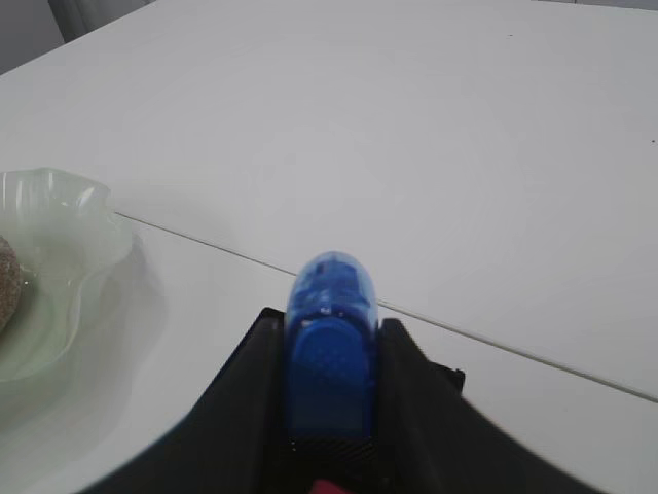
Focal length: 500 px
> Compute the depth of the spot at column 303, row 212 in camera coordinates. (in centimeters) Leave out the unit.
38.9
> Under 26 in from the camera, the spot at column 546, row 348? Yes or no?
Yes
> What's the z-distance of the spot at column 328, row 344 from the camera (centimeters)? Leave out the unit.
9.8
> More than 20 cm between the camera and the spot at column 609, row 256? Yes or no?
Yes
